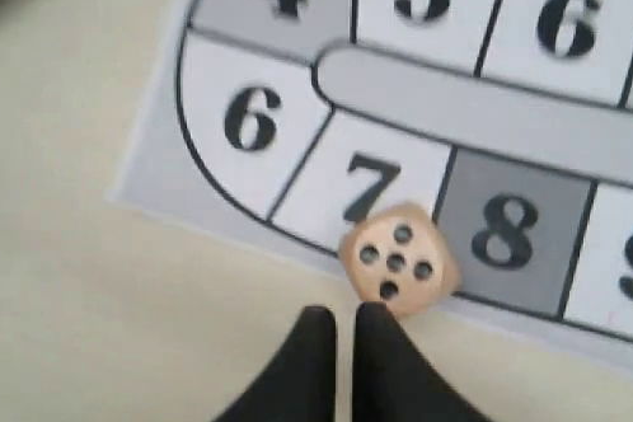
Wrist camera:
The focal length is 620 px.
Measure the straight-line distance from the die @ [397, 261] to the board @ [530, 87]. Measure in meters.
0.076 metres
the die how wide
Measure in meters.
0.029 metres
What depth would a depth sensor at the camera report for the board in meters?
0.207 metres
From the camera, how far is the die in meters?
0.183 metres
